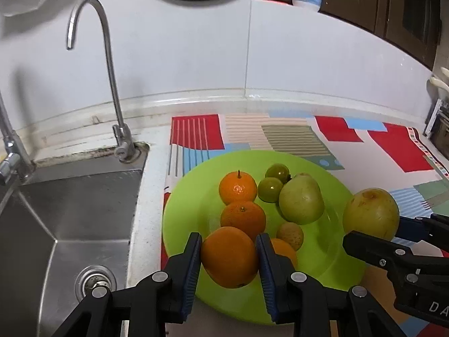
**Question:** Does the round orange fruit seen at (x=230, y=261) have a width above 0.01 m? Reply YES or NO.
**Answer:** YES

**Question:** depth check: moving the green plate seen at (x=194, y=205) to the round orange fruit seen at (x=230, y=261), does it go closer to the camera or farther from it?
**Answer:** closer

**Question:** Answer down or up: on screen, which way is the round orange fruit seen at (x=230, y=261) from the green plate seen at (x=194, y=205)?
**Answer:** down

